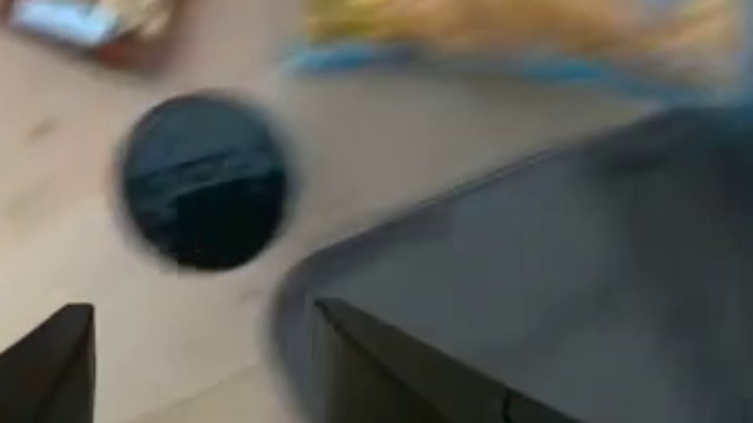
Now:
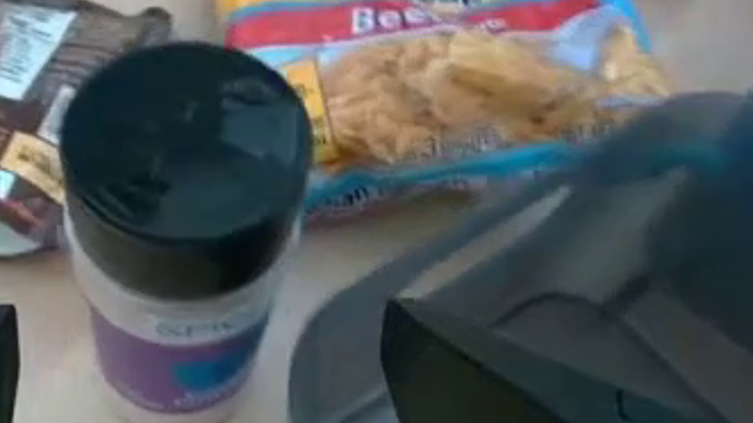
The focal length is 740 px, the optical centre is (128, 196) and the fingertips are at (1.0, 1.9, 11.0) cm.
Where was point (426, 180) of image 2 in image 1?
[476, 66]
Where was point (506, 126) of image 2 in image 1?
[561, 45]
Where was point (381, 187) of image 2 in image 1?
[438, 66]
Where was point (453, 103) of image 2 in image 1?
[516, 16]
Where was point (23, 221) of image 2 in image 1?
[118, 60]
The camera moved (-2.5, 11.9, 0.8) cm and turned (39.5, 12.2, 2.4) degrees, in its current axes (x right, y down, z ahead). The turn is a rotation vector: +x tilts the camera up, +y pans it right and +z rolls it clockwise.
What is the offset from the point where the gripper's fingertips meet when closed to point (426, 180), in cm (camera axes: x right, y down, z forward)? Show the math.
Same point in image 1: (476, 66)
Lens distortion: small
Corrected for the turn = (476, 66) rotated by (-39.5, -12.2, -2.4) degrees = (328, 593)
Disparity in y = 593 - 180 = 413 px
Pixels from centre = 593 - 196 = 397 px
Depth = (focal length * move down - pixels from centre * move ahead) / disparity = (740 * 11.9 - 397 * 0.8) / 413 = (8806 - 317.6) / 413 = 8488.4 / 413 = 20.6 cm
Right of the camera = (x - centre x) * depth / focal length = (426 - 128) * 20.6 / 740 = 8.3 cm
Down from the camera = (y - centre y) * depth / focal length = (180 - 196) * 20.6 / 740 = -0.4 cm
Offset = (right, down, depth) - fingertips = (8.3, -0.4, 20.6) - (1.0, 1.9, 11.0) = (7.3, -2.3, 9.6) cm
Would the fingertips close on that exact spot? no
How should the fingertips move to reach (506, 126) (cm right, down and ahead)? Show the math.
Same point in image 1: (561, 45)
Lens distortion: small
Corrected for the turn = (561, 45) rotated by (-39.5, -12.2, -2.4) degrees = (401, 563)
Disparity in y = 563 - 126 = 437 px
Pixels from centre = 563 - 196 = 367 px
Depth = (focal length * move down - pixels from centre * move ahead) / disparity = (740 * 11.9 - 367 * 0.8) / 437 = (8806 - 293.6) / 437 = 8512.4 / 437 = 19.5 cm
Right of the camera = (x - centre x) * depth / focal length = (506 - 128) * 19.5 / 740 = 10.0 cm
Down from the camera = (y - centre y) * depth / focal length = (126 - 196) * 19.5 / 740 = -1.8 cm
Offset = (right, down, depth) - fingertips = (10.0, -1.8, 19.5) - (1.0, 1.9, 11.0) = (9.0, -3.7, 8.5) cm
Would the fingertips close on that exact spot? no
